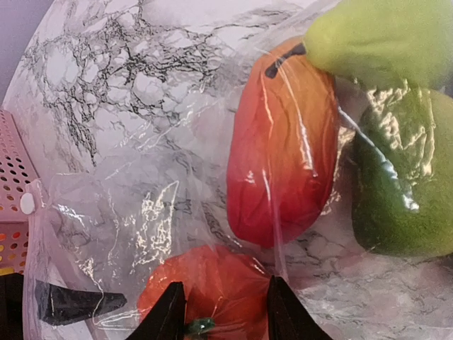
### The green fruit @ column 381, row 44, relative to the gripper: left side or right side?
right

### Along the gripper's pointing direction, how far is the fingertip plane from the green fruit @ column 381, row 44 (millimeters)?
24 millimeters

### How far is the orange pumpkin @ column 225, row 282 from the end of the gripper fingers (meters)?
0.004 meters

